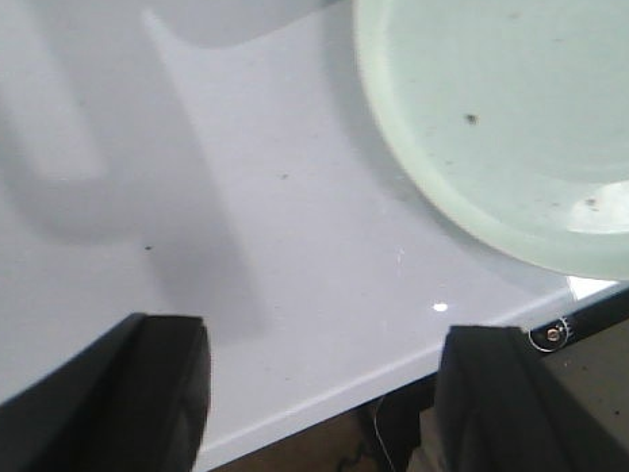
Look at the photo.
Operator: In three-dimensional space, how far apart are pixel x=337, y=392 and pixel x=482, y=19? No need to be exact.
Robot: The real-world distance between pixel x=337, y=392 and pixel x=482, y=19 is approximately 6 inches.
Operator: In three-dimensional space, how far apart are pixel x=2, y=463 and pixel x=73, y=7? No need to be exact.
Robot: The real-world distance between pixel x=2, y=463 and pixel x=73, y=7 is approximately 9 inches.
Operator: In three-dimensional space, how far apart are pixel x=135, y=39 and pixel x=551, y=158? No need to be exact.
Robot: The real-world distance between pixel x=135, y=39 and pixel x=551, y=158 is approximately 7 inches.
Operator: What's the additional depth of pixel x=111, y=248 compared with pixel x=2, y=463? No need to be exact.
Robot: How much farther pixel x=111, y=248 is than pixel x=2, y=463 from the camera: 8 inches.
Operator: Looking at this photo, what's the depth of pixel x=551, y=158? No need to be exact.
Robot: The photo places pixel x=551, y=158 at a depth of 10 inches.
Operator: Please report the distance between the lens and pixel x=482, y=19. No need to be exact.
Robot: From the lens, pixel x=482, y=19 is about 10 inches away.
